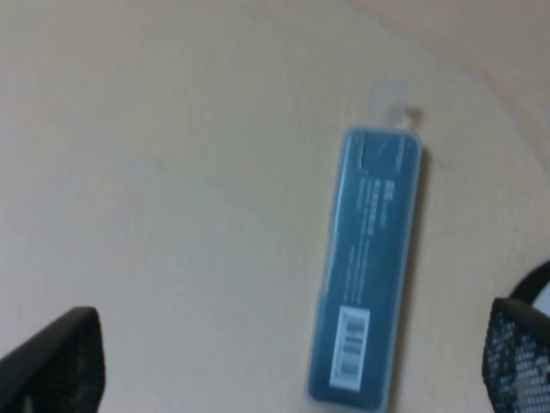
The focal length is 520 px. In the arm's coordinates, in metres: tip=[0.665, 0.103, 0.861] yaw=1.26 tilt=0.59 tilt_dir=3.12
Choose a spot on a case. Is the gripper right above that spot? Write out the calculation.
Case: pixel (365, 313)
Where the gripper would land: (319, 319)
Gap right in the image ≈ 0.018 m
Gap up in the image ≈ 0.002 m
Image right, in the arm's axes = (cos(yaw), sin(yaw)) = (cos(1.26), sin(1.26)) = (0.306, 0.952)
Image up, in the arm's axes = (-sin(yaw), cos(yaw)) = (-0.952, 0.306)
Move = gap right × image right + gap up × image up = 0.018 × (0.306, 0.952) + 0.002 × (-0.952, 0.306) = (0.004, 0.018) m
Goal = tip + move = (0.665, 0.103) + (0.004, 0.018) = (0.669, 0.121) m
Length of the move = √(0.004² + 0.018²) = 0.018 m
Lined up (within 0.02 m)? 0.018 < 0.02, so yes
